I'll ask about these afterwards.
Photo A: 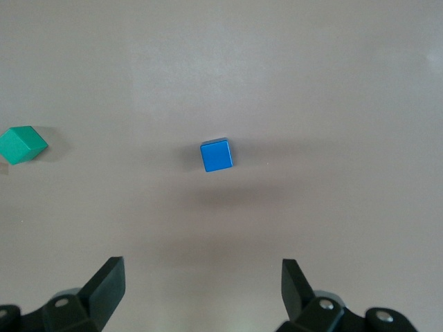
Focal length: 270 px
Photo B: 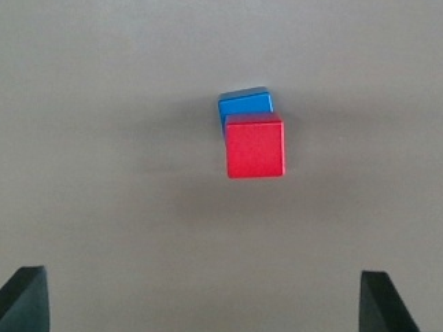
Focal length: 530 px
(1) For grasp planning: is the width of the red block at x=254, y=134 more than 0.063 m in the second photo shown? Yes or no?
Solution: no
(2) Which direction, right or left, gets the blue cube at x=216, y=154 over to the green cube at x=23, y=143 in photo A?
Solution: left
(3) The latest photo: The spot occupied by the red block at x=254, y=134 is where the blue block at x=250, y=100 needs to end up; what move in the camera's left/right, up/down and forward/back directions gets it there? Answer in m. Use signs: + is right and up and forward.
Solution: (0.003, -0.028, -0.047)
